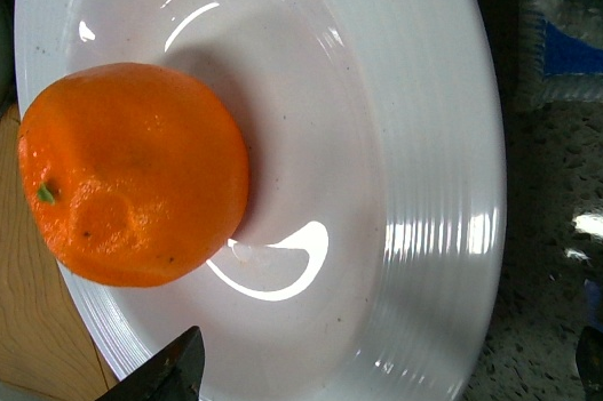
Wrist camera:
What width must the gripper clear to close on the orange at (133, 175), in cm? 7.1
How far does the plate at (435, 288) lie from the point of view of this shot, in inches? 4.0
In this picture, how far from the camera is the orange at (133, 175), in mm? 127
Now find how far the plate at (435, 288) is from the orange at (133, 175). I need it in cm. 8.8
